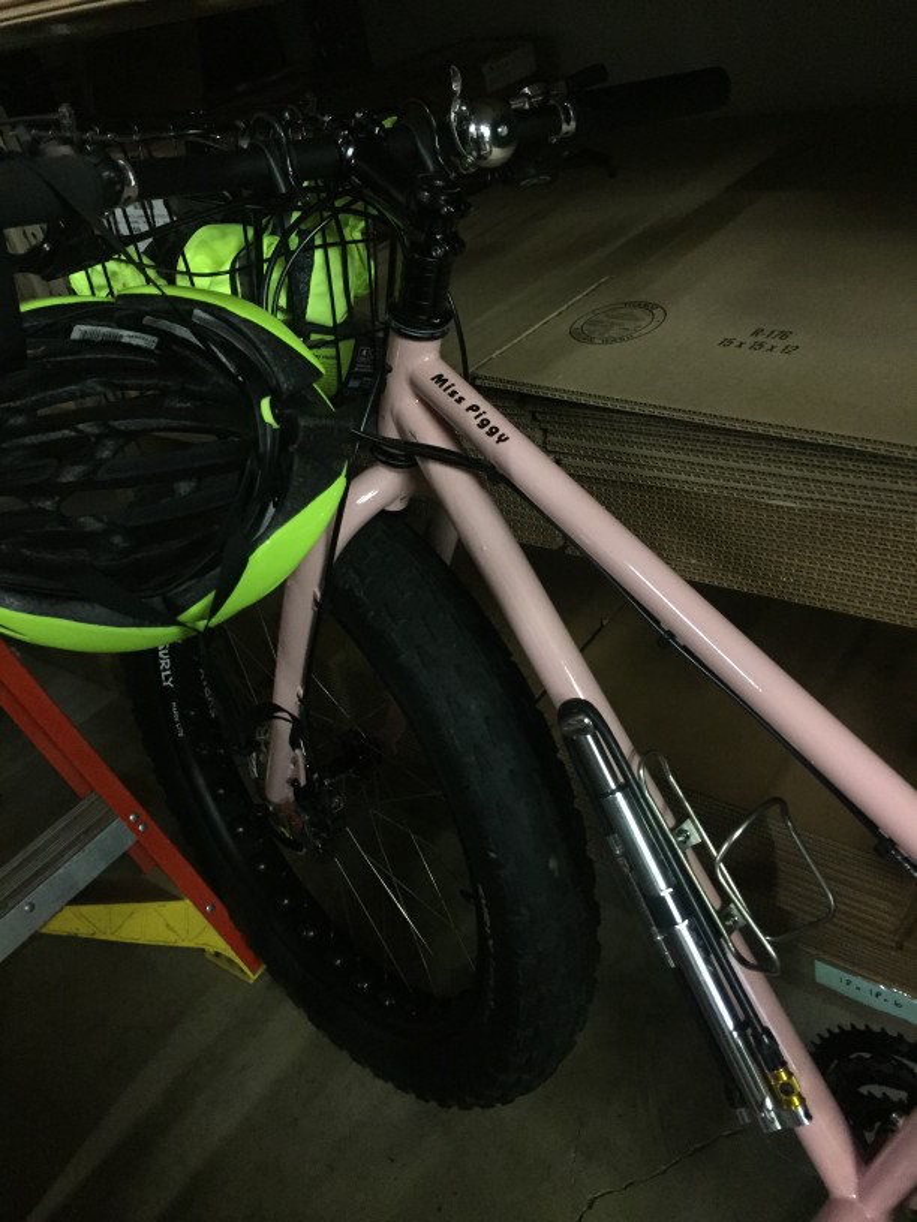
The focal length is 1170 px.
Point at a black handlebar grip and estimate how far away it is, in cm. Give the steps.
Pixel: (657, 98)
Edges: (580, 111), (728, 86)
Apparent span = √((728 - 580)² + (111 - 86)²) = 150 px
Real span ≈ 10.4 cm
Distance from the camera = focal length × real span / apparent span = 1170 × 10.4 / 150 = 81.1 cm
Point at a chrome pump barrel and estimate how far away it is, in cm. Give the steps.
Pixel: (682, 918)
Edges: (568, 703), (790, 1125)
Apparent span = √((790 - 568)² + (1125 - 703)²) = 477 px
Real span ≈ 30.8 cm
Distance from the camera = focal length × real span / apparent span = 1170 × 30.8 / 477 = 75.5 cm
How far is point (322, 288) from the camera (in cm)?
94.7
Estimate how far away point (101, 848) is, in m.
1.02
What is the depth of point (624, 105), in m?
0.79
